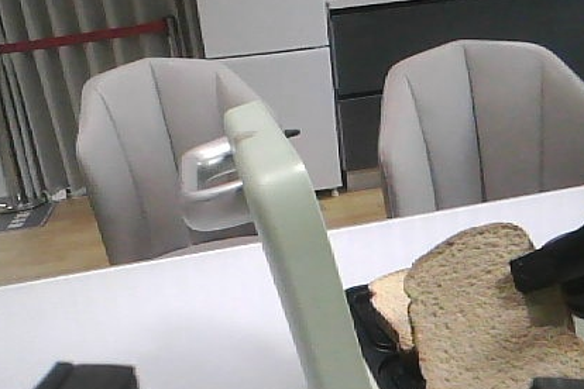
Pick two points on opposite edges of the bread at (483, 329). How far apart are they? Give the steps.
True size ≈ 9.8 cm
Edges: (419, 364), (559, 290)
Apparent size = √((559 − 419)² + (364 − 290)²) = 158 px
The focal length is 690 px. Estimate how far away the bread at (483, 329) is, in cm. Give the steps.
Depth = focal length × true size / apparent size = 690 × 9.8 / 158 = 42.8 cm
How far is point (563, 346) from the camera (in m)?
0.412
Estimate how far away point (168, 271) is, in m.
0.857
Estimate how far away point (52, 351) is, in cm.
69.6
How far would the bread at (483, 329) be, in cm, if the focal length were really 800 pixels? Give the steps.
Depth = focal length × true size / apparent size = 800 × 9.8 / 158 = 49.6 cm
